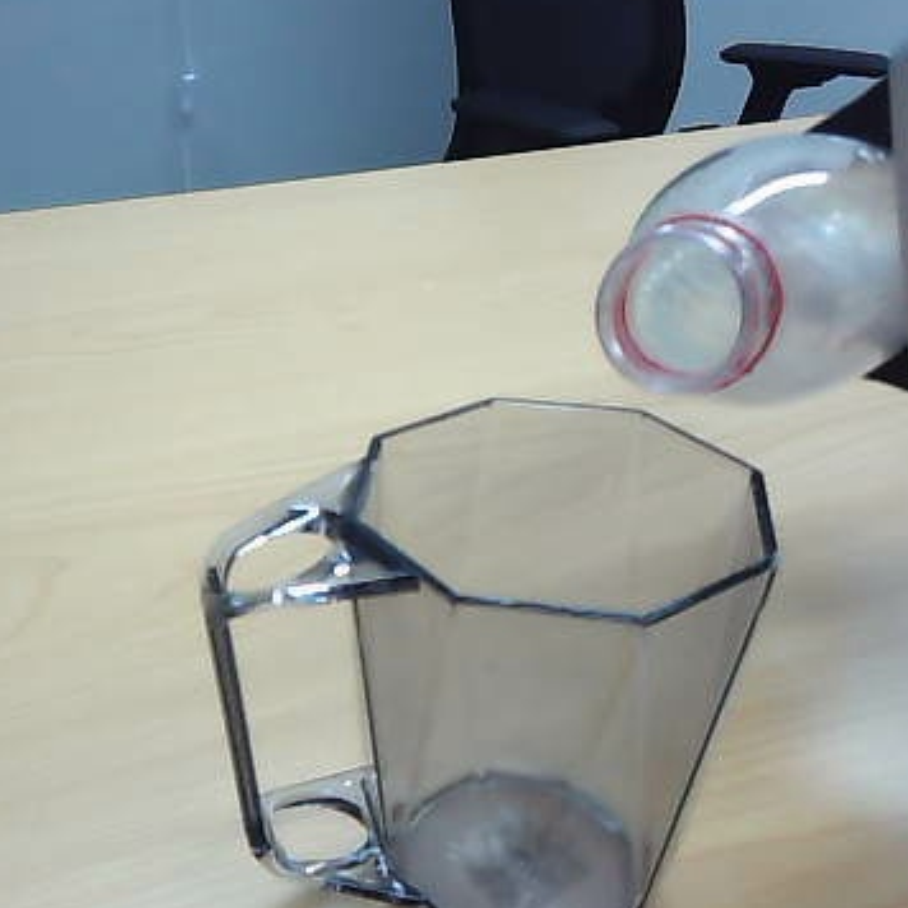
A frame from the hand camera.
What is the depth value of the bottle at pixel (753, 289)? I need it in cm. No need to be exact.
22 centimetres.

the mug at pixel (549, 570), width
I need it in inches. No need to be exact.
4 inches.

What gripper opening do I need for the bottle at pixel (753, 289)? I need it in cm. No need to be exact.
6 centimetres.

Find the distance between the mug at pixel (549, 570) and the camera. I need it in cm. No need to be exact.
26 centimetres.

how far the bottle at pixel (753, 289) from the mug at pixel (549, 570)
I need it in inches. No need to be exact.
3 inches.

